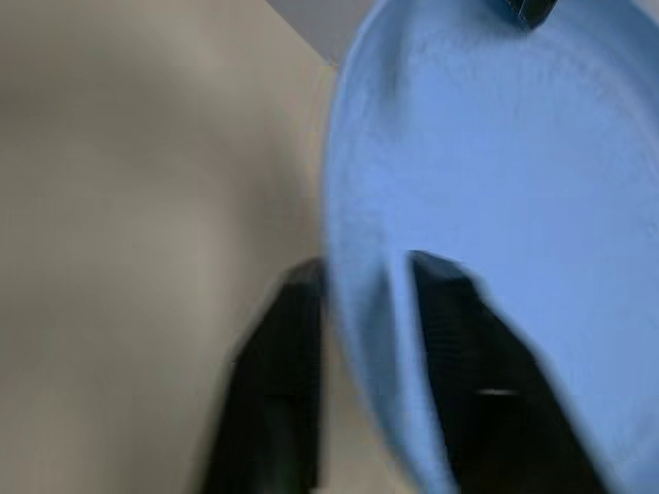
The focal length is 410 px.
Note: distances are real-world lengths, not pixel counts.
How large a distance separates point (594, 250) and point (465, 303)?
0.337 ft

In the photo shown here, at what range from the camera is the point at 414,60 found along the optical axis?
12.3cm

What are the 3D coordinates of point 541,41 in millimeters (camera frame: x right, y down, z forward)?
(79, -74, 146)

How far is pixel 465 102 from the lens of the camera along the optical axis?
132 mm

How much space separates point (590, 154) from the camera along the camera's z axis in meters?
0.16

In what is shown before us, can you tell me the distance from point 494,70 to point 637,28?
6.2 centimetres

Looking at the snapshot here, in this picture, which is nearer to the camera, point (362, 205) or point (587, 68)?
point (362, 205)

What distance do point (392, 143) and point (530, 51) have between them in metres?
0.07

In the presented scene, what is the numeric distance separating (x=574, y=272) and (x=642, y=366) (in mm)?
42

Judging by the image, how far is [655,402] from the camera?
140 millimetres

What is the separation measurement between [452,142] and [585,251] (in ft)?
0.22

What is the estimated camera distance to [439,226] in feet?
0.40

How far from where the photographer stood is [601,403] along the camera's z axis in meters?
0.14

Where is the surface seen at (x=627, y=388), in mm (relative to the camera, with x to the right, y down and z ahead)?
(105, 50, 139)

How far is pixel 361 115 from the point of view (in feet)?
0.37

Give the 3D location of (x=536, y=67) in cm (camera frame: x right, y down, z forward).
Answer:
(7.7, -6.5, 14.6)

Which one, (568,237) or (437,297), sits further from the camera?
(568,237)

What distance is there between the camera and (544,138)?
147 millimetres

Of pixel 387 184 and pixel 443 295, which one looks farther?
pixel 387 184

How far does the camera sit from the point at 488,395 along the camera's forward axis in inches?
2.52

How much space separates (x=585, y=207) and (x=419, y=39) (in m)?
0.09
